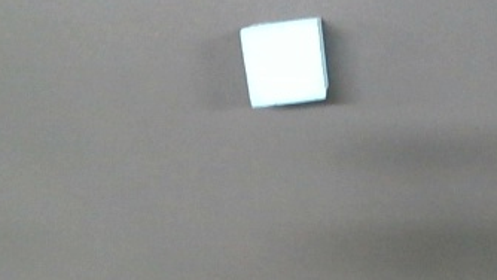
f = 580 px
the small pale sky-blue matte cube depth (from camera): 0.465 m
width (the small pale sky-blue matte cube): 0.065 m
